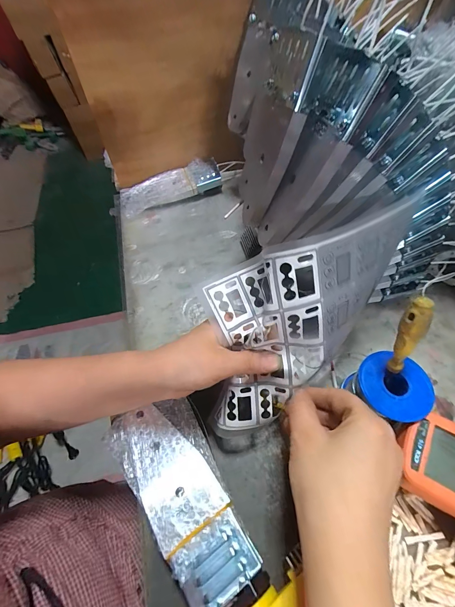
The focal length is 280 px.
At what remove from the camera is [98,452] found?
1016 millimetres

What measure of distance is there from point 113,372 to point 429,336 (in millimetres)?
374

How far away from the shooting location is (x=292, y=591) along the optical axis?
19.7 centimetres

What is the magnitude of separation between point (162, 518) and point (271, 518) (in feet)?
0.325

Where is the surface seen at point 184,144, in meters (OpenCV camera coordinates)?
(-0.077, -0.282, 0.502)

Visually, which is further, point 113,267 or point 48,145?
point 48,145

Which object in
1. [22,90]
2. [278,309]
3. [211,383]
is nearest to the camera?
[278,309]

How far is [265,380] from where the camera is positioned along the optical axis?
0.259m

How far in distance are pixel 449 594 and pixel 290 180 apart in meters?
0.366

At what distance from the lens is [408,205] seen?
0.744ft

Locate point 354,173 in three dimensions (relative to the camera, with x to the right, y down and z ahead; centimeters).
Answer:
(10.1, -10.3, 22.4)

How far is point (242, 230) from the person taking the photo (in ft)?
1.496

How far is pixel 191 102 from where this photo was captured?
443 millimetres

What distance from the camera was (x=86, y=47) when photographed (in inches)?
14.16

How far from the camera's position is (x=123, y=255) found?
1.475ft

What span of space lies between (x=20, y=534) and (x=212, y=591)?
11.27 inches

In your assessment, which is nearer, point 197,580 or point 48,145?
point 197,580

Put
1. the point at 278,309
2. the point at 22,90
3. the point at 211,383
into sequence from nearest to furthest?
the point at 278,309, the point at 211,383, the point at 22,90

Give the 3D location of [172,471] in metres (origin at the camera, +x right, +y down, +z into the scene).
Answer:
(-0.052, 0.157, 0.266)

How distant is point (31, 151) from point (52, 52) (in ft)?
2.608

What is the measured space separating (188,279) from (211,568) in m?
0.314

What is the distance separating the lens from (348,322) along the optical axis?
0.243 meters

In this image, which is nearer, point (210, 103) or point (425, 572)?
point (425, 572)
